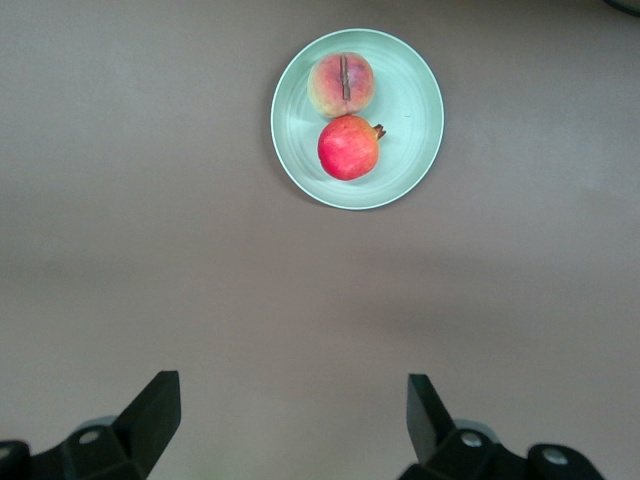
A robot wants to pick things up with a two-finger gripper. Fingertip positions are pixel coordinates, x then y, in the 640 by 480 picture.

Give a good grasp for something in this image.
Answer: [[312, 124], [374, 114]]

